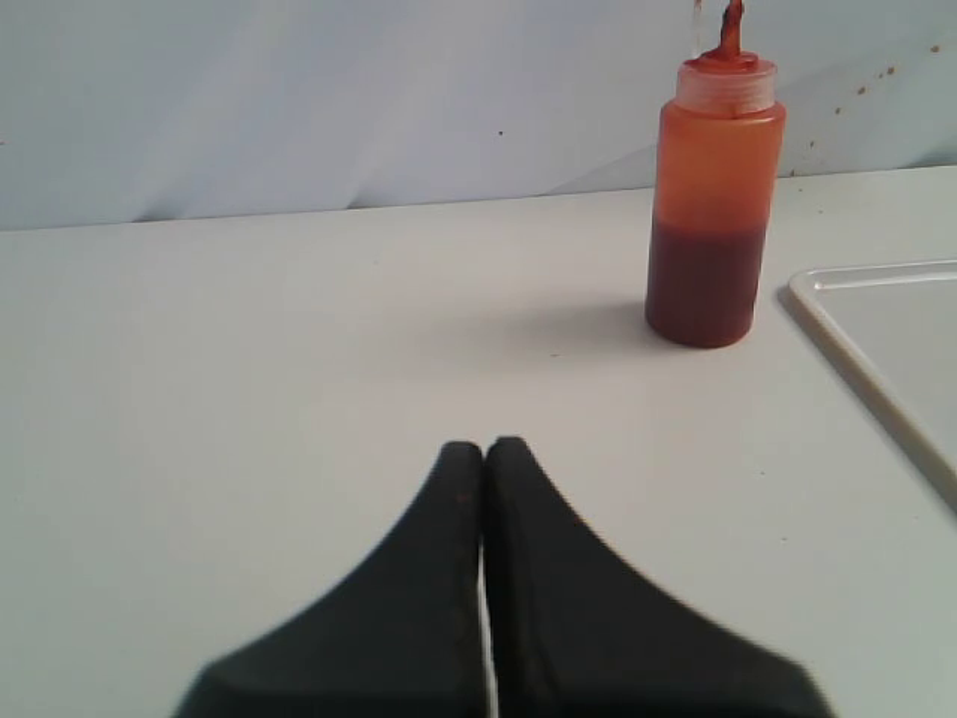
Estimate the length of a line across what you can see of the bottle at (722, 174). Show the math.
True size ~ 6.4 cm
Edges: (657, 165), (773, 182)
Size in pixels = sqrt((773 - 657)**2 + (182 - 165)**2) = 117 px
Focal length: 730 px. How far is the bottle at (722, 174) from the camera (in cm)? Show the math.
Depth = focal length * true size / size in pixels = 730 * 6.4 / 117 = 39.9 cm
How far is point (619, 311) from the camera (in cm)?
50.5
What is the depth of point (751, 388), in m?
0.42
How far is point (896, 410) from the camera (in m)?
0.40
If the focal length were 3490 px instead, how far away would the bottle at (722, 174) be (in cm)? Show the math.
Depth = focal length * true size / size in pixels = 3490 * 6.4 / 117 = 190.9 cm
